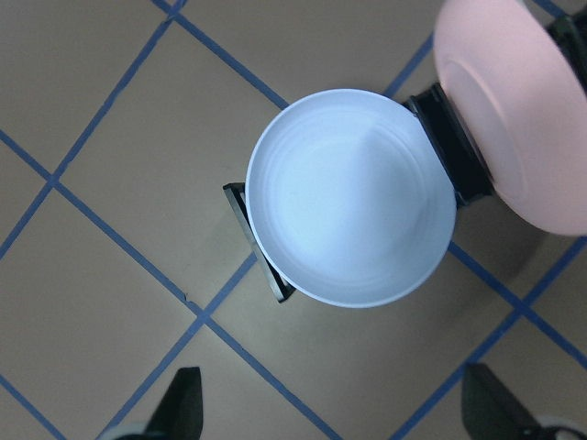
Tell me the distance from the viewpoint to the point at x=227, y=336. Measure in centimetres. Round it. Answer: Roughly 47 centimetres.
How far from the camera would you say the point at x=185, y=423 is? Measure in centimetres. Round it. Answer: Roughly 13 centimetres.
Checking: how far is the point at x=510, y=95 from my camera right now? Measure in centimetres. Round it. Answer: Roughly 26 centimetres.
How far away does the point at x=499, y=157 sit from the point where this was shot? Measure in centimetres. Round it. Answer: Roughly 30 centimetres.
